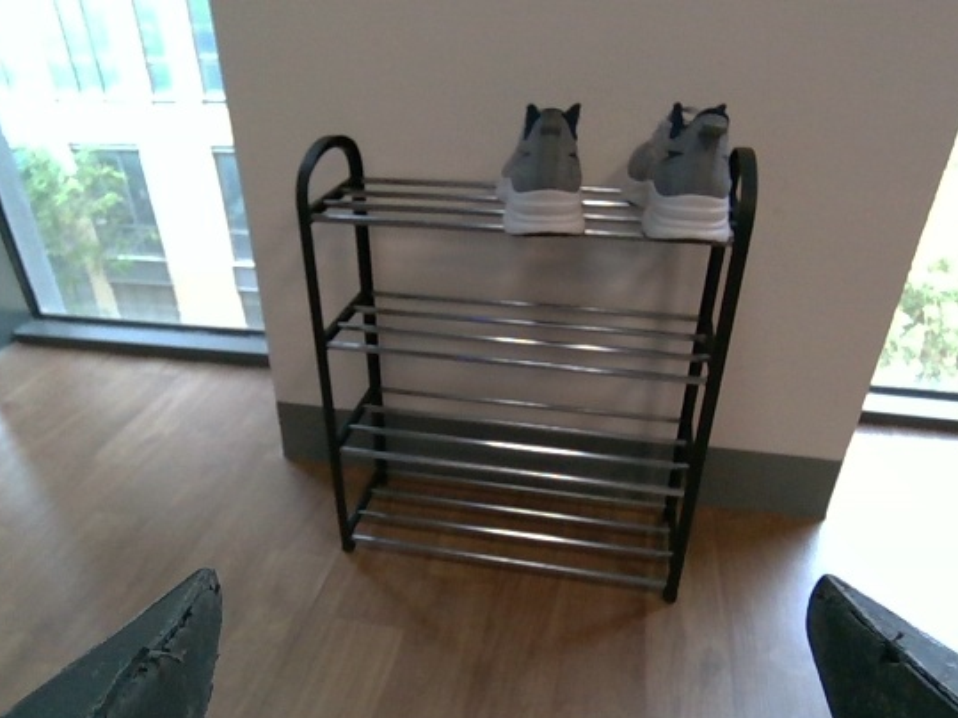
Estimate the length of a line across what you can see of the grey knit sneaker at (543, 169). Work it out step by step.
Real span ≈ 7.3 cm
Opposite edges: (502, 171), (581, 168)
Apparent span = √((581 - 502)² + (171 - 168)²) = 79 px
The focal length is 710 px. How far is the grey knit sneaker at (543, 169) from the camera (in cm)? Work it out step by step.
Distance from the camera = focal length · real span / apparent span = 710 · 7.3 / 79 = 65.6 cm
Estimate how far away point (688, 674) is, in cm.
81.0
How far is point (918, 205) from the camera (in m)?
0.832
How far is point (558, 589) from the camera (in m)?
0.925
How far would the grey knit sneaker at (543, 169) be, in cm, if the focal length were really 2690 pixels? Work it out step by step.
Distance from the camera = focal length · real span / apparent span = 2690 · 7.3 / 79 = 248.6 cm
